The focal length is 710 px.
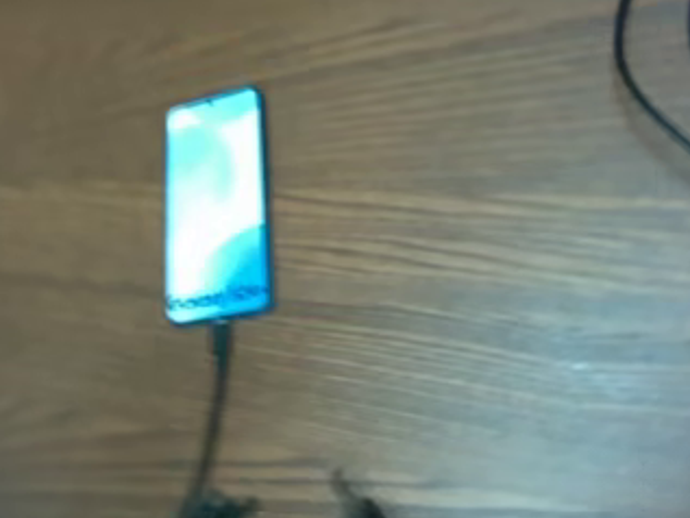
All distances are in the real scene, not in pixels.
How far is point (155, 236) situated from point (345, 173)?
143 mm

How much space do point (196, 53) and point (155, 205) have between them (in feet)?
0.39

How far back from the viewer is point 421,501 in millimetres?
383

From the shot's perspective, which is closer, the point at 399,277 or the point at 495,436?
the point at 495,436

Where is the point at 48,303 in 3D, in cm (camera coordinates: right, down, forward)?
(-21.8, 3.3, 50.7)

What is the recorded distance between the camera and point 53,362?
49.1 cm

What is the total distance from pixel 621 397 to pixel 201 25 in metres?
0.39

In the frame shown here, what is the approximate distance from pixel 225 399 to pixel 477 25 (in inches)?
11.11

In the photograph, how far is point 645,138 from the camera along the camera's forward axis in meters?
0.40

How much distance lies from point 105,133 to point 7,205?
0.334 feet

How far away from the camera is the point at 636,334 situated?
37.0 cm

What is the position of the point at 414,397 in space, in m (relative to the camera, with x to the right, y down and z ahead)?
(0.039, 0.078, 0.399)

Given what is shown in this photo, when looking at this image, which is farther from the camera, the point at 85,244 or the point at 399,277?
the point at 85,244

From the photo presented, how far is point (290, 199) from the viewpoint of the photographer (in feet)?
1.51

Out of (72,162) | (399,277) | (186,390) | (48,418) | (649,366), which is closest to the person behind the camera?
(649,366)

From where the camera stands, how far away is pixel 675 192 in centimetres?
38.3

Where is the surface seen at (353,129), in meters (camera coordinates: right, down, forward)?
(0.005, -0.083, 0.459)

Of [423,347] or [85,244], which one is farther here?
[85,244]

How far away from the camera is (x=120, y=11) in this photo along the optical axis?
56.2cm

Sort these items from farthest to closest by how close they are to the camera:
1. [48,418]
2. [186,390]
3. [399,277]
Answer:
[48,418]
[186,390]
[399,277]

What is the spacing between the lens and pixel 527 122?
0.42m

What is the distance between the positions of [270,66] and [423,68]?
110mm

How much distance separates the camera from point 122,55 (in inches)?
21.60
